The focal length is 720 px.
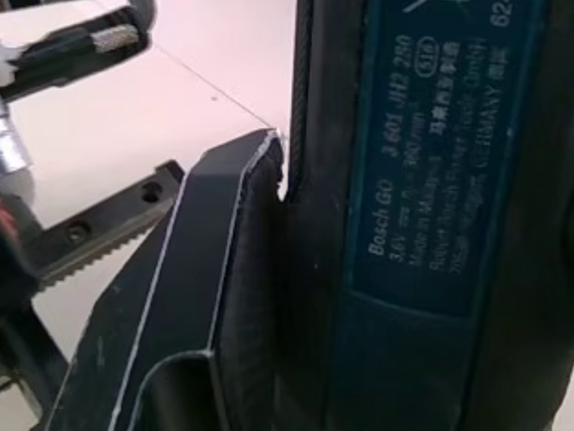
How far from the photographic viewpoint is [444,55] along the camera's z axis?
5.9cm

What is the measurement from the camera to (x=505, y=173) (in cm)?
6.4

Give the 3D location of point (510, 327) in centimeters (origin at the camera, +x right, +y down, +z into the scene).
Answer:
(2.3, 1.1, 7.3)

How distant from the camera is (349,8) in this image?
0.202ft

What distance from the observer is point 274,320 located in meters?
0.086

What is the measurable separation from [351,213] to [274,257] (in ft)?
0.053

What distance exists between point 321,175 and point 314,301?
0.015 meters

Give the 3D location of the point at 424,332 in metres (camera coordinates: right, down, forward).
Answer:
(0.014, 0.012, 0.074)

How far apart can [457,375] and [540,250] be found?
1.7cm

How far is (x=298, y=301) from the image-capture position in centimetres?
8.2

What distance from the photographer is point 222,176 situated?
78 millimetres

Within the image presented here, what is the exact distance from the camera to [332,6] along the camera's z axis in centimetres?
6.2

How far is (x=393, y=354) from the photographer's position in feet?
0.252

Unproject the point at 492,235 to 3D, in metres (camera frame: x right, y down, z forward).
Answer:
(0.019, 0.002, 0.067)

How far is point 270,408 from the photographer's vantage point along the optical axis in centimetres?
8.2

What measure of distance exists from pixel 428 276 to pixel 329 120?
18 millimetres
